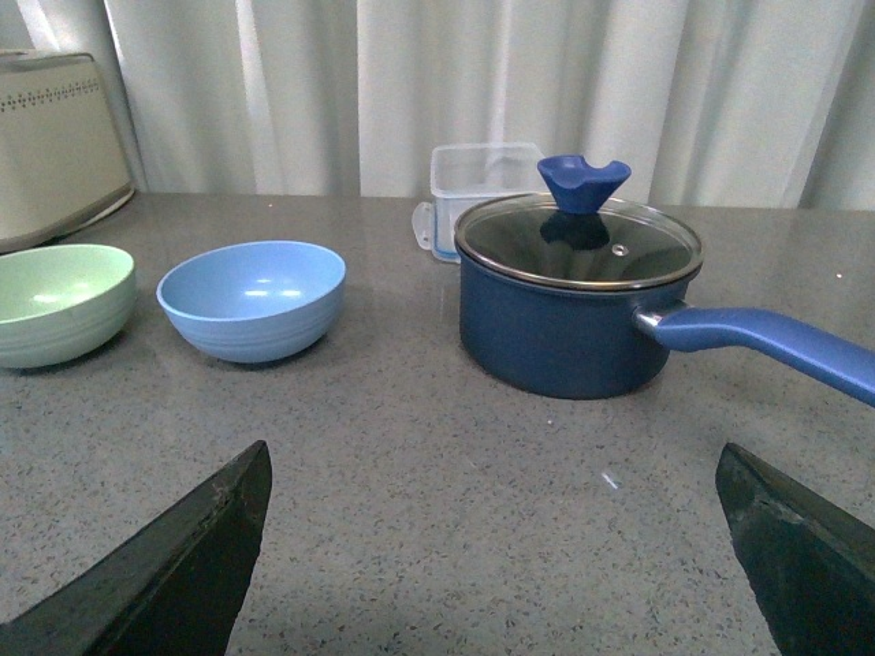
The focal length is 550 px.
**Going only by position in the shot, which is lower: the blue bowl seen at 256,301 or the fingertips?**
the fingertips

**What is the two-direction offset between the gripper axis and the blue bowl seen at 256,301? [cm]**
left 16.1cm, down 13.4cm

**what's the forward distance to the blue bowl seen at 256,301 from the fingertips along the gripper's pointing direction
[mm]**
332mm

